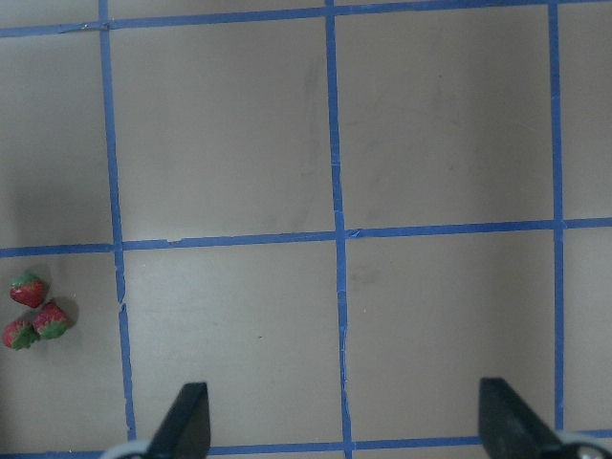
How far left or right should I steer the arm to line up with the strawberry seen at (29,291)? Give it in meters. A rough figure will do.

The lateral shift required before the jaws line up with the strawberry seen at (29,291) is 0.31 metres to the left.

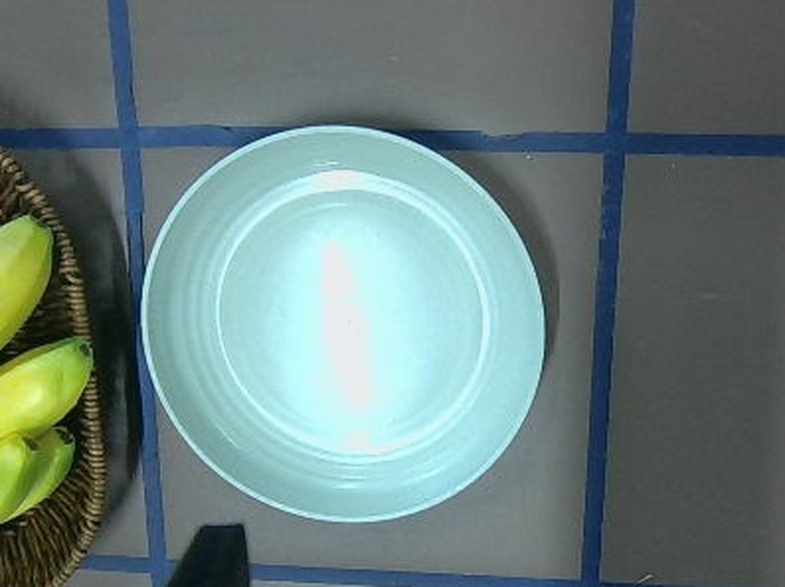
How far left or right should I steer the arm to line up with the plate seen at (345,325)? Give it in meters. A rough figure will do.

The lateral shift required before the jaws line up with the plate seen at (345,325) is 0.08 metres to the left.

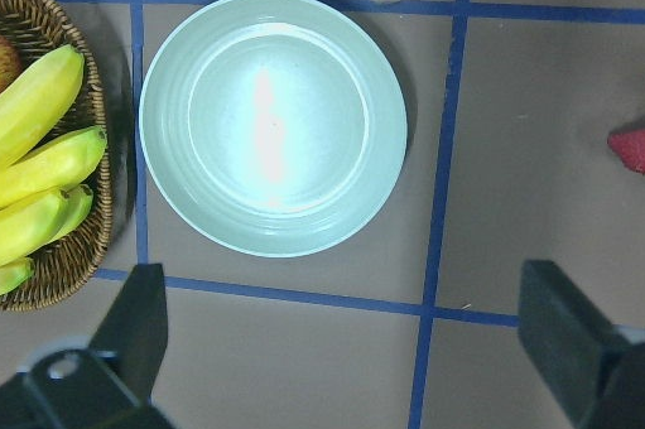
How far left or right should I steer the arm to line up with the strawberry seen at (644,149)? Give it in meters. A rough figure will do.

The lateral shift required before the jaws line up with the strawberry seen at (644,149) is 0.21 metres to the right.

